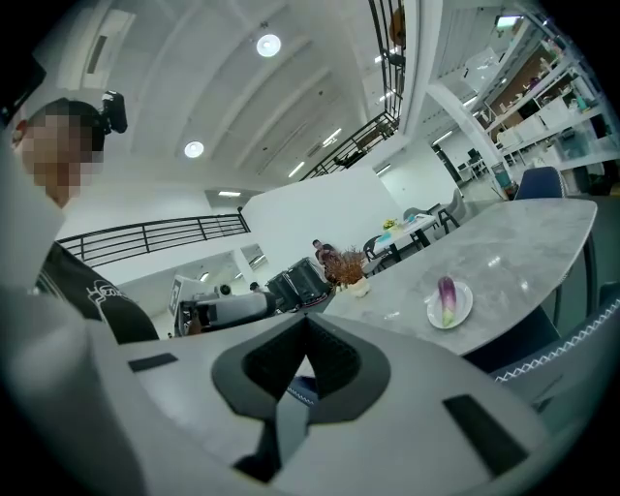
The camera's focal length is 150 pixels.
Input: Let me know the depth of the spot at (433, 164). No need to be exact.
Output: 157 in
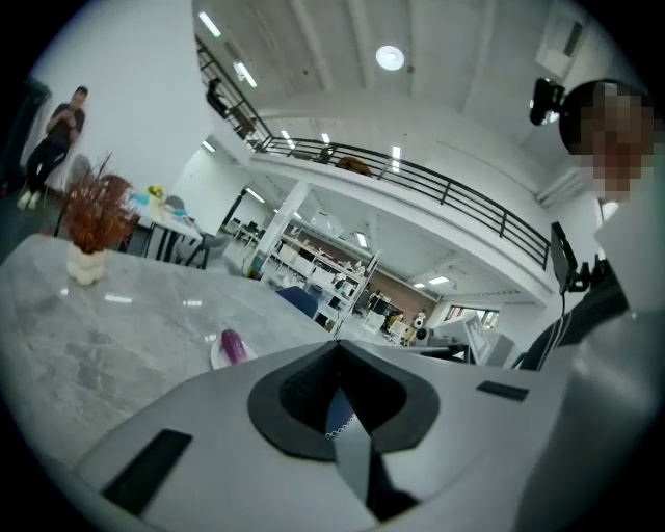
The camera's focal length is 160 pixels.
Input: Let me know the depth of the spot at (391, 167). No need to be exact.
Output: 115 in
